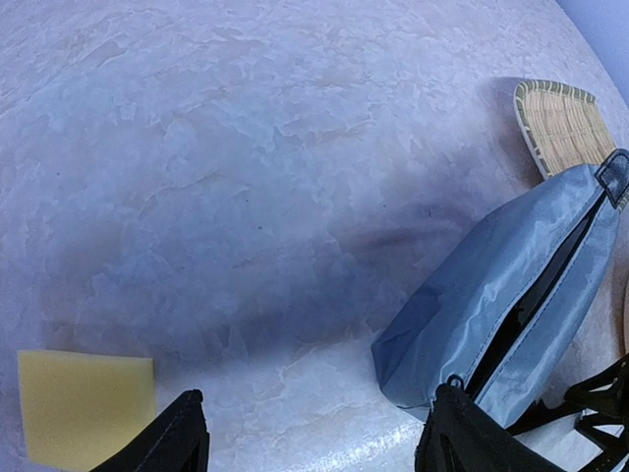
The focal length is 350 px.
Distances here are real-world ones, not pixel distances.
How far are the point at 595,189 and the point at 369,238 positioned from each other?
160 millimetres

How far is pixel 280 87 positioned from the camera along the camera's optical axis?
0.259 meters

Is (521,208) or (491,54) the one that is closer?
(521,208)

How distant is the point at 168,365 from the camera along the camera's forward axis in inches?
7.44

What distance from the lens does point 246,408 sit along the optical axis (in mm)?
192

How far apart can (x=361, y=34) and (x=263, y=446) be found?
35.1cm

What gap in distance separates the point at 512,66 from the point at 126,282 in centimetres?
45.4

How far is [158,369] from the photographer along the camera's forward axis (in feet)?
0.613

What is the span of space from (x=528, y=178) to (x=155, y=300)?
33.3cm

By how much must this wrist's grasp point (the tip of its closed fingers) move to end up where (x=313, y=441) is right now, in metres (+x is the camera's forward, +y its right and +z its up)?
(0.099, -0.003, -0.078)

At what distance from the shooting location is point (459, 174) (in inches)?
10.67

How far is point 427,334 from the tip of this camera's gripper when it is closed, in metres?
0.085

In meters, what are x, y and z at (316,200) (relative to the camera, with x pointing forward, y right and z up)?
(0.238, 0.001, 0.025)

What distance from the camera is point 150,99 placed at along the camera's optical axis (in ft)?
0.767

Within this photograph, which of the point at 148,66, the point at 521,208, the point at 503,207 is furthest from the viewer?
the point at 148,66

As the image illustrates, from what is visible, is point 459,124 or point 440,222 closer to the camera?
point 440,222

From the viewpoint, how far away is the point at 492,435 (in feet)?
0.205

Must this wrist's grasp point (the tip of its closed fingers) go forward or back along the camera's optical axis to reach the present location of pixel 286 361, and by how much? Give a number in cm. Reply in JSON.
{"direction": "forward", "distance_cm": 11.0}

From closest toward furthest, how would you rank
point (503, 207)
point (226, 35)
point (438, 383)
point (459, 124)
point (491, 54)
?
point (438, 383) < point (503, 207) < point (226, 35) < point (459, 124) < point (491, 54)

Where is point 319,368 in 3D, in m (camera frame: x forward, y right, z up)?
(0.208, 0.003, -0.082)

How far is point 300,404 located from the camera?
0.199 metres

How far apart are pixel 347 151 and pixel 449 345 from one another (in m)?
0.166

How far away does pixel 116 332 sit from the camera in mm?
187

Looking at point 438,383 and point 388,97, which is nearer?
point 438,383

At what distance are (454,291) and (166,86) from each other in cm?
25.0

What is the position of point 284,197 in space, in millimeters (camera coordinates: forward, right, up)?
(234, -21, 27)

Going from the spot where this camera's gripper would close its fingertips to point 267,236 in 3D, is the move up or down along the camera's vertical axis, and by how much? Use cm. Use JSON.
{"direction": "up", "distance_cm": 5.1}
